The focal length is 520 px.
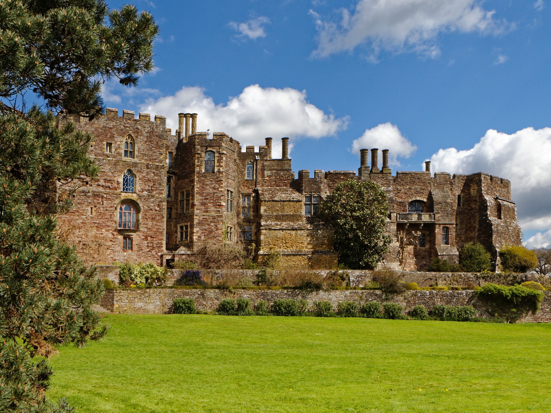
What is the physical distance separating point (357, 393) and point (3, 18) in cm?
1093

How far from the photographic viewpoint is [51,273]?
7.76m

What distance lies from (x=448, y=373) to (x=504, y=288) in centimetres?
1807

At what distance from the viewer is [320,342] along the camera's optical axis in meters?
21.6

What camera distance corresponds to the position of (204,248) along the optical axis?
3712 cm

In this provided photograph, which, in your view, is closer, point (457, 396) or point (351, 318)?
point (457, 396)

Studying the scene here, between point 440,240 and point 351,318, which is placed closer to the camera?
point 351,318

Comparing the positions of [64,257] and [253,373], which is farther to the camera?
[253,373]

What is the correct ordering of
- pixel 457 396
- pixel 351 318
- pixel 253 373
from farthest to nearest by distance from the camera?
pixel 351 318 > pixel 253 373 > pixel 457 396

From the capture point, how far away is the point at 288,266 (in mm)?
35772

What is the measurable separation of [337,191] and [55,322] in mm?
34410

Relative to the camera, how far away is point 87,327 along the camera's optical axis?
8432mm

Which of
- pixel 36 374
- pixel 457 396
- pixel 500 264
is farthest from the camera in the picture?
pixel 500 264

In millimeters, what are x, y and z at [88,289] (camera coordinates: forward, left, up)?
(8353, 2957, -1310)

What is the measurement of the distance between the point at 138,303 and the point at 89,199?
33.5 feet

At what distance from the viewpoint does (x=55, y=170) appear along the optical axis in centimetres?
848

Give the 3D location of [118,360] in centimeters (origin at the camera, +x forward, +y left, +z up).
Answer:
(1700, 507, -498)

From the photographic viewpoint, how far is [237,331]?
77.8 ft

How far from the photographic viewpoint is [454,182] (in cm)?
4700

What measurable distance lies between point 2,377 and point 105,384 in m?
6.82

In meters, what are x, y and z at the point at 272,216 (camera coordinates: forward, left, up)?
(41.57, 0.25, -0.79)

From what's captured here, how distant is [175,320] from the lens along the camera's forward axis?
26.4 metres

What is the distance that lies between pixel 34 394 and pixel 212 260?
28.6 meters
